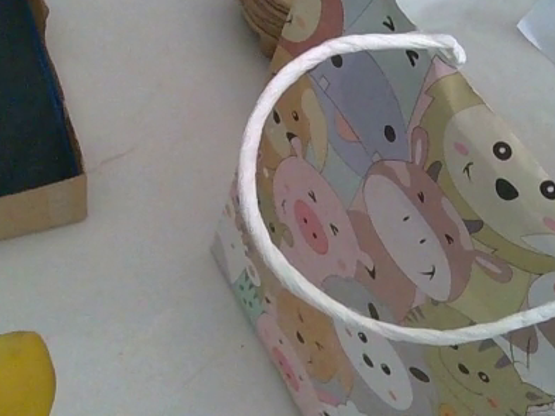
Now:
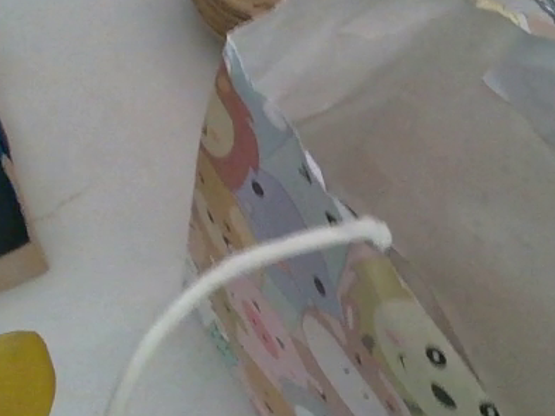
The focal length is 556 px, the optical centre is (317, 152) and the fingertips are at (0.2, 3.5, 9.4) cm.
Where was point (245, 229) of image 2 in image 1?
[316, 111]
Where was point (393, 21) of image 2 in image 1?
out of view
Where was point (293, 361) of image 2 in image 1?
[345, 244]
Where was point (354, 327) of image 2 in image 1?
[421, 160]
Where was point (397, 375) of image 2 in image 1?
[461, 192]
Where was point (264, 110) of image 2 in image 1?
out of view
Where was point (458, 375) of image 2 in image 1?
[522, 163]
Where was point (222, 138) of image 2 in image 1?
[308, 20]
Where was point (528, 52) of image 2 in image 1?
out of view
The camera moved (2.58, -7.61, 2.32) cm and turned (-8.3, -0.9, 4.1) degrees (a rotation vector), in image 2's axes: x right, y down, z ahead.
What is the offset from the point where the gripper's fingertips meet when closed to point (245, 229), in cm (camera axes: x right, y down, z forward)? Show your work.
Same point in image 1: (316, 111)
Lens distortion: small
With the camera's turn undone = (316, 111) rotated by (8.3, 0.9, -4.1) degrees = (319, 28)
Shift in y = 28 − 229 = -201 px
Pixels from centre = 28 − 152 = -124 px
Depth = (focal length × move down − pixels from centre × move ahead) / shift = (556 × (-7.61) − (-124) × 2.32) / (-201) = (-4231.16 − (-287.68)) / (-201) = -3943.48 / (-201) = 19.6 cm
Right of the camera = (x − centre x) × depth / focal length = (245 − 317) × 19.6 / 556 = -2.5 cm
Down from the camera = (y − centre y) × depth / focal length = (229 − 152) × 19.6 / 556 = 2.7 cm
Offset = (right, down, depth) − fingertips = (-2.5, 2.7, 19.6) − (0.2, 3.5, 9.4) = (-2.7, -0.8, 10.2) cm
Would closing now pinch that exact spot? no
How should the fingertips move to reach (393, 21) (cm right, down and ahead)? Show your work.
Same point in image 1: out of view, so can't triangulate
Depth ≈ 20.7 cm
Right of the camera = (x − centre x) × depth / focal length = (393 − 317) × 20.7 / 556 = 2.8 cm
Down from the camera = (y − centre y) × depth / focal length = (21 − 152) × 20.7 / 556 = -4.9 cm
Offset = (right, down, depth) − fingertips = (2.8, -4.9, 20.7) − (0.2, 3.5, 9.4) = (2.6, -8.4, 11.3) cm
Would closing now pinch that exact spot? no
